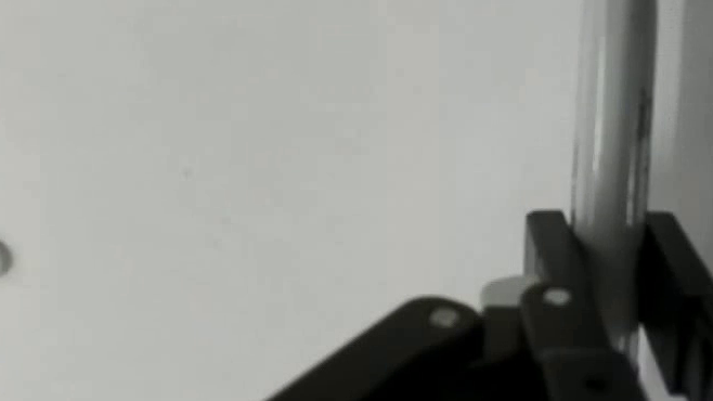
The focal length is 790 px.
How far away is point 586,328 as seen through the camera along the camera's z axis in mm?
116

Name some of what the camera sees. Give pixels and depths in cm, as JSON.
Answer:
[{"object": "pen", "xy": [616, 82], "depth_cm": 14.4}]

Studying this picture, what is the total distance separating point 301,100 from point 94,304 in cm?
7.5

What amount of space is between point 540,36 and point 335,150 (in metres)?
0.054

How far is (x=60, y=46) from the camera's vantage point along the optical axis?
0.612ft

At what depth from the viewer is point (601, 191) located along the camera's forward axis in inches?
5.83

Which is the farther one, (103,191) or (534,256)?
(103,191)

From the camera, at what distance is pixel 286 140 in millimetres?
189

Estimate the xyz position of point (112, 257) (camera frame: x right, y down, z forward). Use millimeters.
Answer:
(-59, 14, 204)

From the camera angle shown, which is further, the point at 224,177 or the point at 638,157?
the point at 224,177

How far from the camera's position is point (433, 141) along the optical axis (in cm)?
18.6

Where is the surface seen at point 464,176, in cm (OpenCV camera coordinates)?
(2.6, -0.6, 18.8)

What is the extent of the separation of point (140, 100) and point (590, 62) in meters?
0.102

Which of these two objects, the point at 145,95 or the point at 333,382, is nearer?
the point at 333,382

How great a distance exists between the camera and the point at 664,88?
0.175 meters

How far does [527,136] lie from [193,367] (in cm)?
10.4

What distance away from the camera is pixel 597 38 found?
14.6 cm

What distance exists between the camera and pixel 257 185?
0.636ft
